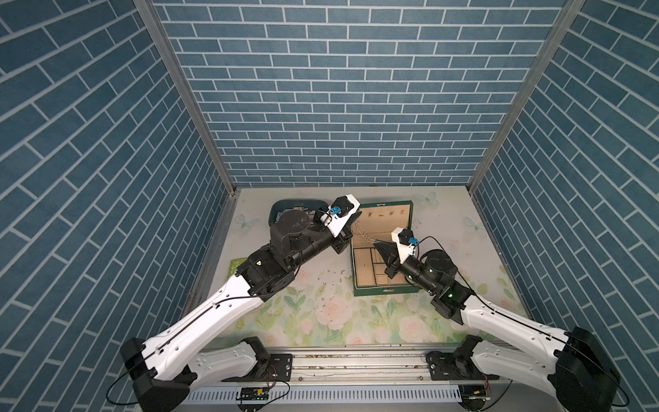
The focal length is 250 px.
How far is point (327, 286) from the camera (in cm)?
91.9
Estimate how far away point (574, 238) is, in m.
0.723
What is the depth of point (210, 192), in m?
1.098
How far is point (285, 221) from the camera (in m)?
0.451
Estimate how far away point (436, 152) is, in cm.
111.5
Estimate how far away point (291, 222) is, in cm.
45.0
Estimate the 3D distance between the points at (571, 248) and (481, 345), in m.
0.396
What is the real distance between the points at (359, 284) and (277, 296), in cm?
29.4
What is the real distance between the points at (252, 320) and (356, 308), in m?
0.350
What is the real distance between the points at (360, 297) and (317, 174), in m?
0.605
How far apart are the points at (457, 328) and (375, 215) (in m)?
0.459
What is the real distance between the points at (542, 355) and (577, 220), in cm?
46.4
